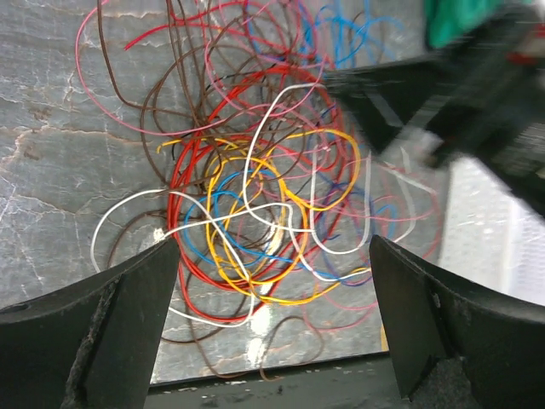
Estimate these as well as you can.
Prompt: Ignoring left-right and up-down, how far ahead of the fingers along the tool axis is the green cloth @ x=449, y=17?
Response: 38.3 centimetres

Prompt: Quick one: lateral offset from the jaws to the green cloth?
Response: right: 22.7 centimetres

